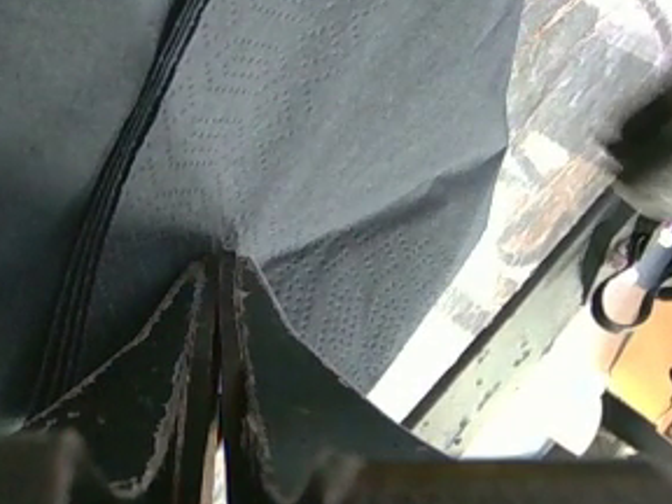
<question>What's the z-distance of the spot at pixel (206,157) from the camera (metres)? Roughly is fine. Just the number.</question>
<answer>0.13</answer>
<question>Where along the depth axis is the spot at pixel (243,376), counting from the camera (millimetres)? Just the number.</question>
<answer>97</answer>
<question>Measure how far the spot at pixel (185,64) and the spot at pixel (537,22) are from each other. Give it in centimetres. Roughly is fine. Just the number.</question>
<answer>12</answer>
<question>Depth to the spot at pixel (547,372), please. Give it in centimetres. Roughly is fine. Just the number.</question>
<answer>54</answer>
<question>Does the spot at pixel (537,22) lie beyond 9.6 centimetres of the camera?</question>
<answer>yep</answer>
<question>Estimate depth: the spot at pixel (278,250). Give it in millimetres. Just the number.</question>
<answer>164</answer>
